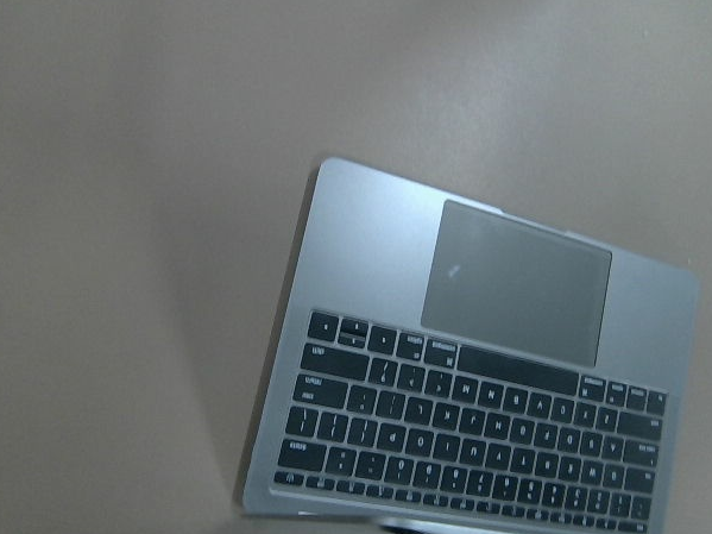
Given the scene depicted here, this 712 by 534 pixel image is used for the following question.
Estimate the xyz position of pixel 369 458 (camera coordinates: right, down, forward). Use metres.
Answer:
(0.008, 0.116, 0.334)

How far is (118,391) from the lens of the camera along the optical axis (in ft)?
1.003

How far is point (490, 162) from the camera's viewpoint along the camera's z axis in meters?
0.382

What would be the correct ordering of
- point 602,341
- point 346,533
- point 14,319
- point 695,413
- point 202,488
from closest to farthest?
1. point 14,319
2. point 202,488
3. point 346,533
4. point 602,341
5. point 695,413

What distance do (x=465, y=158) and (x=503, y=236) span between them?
59 mm

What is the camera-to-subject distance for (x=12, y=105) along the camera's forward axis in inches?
11.82

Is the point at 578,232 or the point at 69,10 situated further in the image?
the point at 578,232

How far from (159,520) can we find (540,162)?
33.5 cm

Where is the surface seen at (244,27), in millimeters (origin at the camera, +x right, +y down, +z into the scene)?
(-68, -145, 339)

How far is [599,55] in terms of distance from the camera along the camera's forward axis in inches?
16.35

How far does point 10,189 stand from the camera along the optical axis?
0.297 metres

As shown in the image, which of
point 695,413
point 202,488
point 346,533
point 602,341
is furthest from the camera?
point 695,413

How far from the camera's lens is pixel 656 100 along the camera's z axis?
42.8 centimetres

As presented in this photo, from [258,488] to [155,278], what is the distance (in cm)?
13.3

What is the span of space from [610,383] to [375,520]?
19.1cm

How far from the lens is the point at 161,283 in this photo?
31.6 cm

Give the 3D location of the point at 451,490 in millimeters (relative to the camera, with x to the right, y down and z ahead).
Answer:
(60, 142, 347)

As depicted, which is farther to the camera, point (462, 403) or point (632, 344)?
point (632, 344)

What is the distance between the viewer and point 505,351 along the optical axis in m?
0.366

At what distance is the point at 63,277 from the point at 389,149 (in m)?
0.207

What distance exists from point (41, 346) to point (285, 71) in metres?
0.211

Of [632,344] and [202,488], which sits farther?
[632,344]

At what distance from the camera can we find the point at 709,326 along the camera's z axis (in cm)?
42.9
